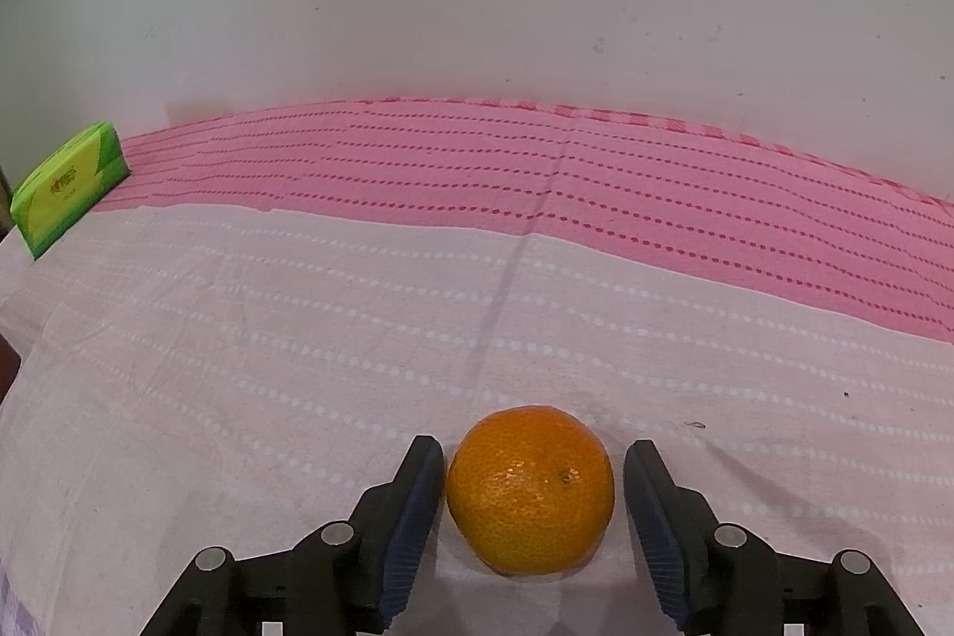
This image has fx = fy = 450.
The width across the orange located at (531, 478) works out to 4.0 centimeters.
The distance from the camera to the orange located at (531, 478) comes out to 9.4 centimeters.
